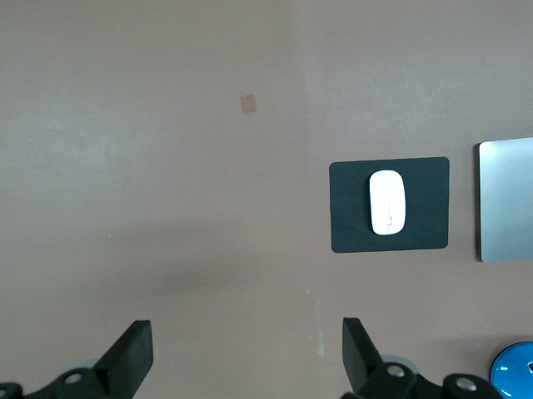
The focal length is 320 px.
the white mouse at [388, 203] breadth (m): 0.06
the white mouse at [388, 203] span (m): 0.11
